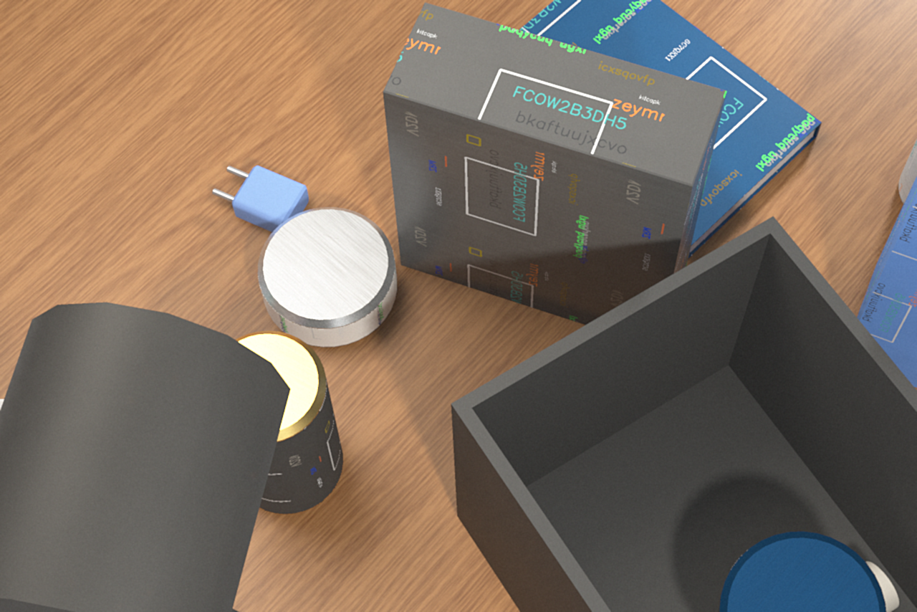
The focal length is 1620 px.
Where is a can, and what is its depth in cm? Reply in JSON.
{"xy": [327, 276], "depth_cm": 99.4}
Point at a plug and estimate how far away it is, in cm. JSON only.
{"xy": [266, 198], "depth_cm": 103.7}
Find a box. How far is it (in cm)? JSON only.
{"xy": [543, 165], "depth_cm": 86.5}
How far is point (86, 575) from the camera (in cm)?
43.8
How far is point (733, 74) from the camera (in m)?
1.075
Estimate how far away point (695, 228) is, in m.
1.024
